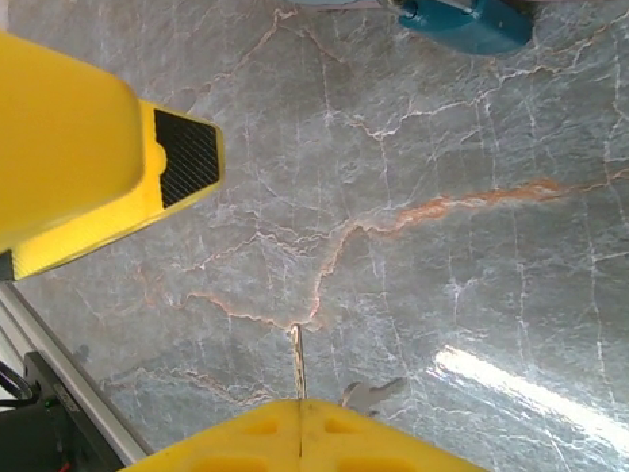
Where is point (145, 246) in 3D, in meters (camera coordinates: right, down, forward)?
(-0.099, 0.006, 0.308)

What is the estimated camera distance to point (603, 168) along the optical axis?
0.128m

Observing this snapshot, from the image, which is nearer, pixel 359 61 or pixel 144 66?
pixel 359 61

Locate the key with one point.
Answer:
[299, 365]

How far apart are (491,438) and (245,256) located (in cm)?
12.7

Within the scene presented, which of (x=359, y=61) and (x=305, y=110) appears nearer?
(x=359, y=61)

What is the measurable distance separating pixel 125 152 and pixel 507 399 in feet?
0.413

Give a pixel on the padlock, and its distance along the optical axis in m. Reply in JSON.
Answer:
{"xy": [468, 14], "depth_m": 0.123}

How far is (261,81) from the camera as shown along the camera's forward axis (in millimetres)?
223

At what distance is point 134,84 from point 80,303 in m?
0.175

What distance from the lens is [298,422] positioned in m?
0.081

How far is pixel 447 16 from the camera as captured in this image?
0.126 meters

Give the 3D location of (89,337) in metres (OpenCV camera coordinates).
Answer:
(-0.162, 0.073, 0.379)

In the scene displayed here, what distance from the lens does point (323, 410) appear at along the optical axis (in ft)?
0.280

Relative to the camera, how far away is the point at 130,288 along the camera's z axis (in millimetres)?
325

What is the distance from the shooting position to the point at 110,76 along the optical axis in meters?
0.065

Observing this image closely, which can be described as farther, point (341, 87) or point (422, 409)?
point (341, 87)

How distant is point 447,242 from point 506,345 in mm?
34

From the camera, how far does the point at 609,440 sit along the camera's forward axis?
130mm
